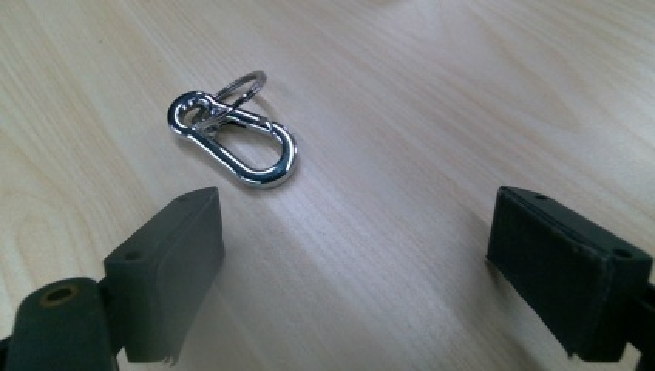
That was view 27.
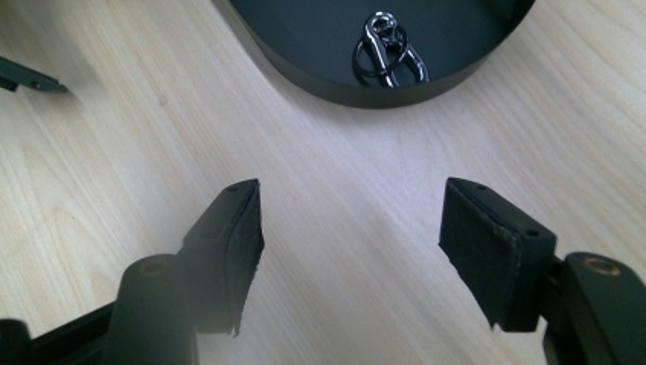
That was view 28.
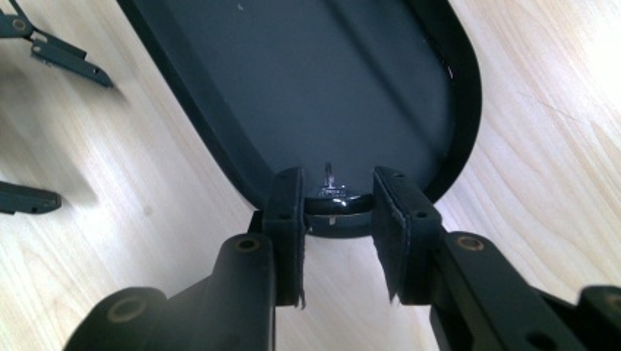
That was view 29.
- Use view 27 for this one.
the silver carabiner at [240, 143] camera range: 5 inches
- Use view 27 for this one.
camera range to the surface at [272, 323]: 4 inches
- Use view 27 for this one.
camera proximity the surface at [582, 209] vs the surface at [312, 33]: the surface at [582, 209]
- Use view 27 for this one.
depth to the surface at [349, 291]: 4 inches
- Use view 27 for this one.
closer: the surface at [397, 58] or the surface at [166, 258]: the surface at [166, 258]
